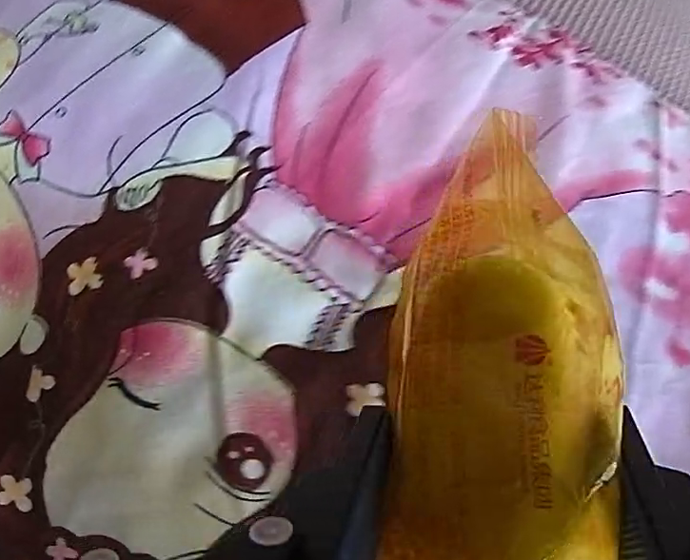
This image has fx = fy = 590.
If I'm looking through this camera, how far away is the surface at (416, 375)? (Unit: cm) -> 10.2 cm
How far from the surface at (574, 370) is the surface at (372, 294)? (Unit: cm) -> 13.0 cm
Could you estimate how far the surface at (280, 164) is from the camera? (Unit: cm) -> 23.0 cm
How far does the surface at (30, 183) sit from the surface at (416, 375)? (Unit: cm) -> 17.1 cm
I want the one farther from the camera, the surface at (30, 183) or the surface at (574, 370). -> the surface at (30, 183)
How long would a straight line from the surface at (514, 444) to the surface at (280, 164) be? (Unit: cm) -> 16.5 cm
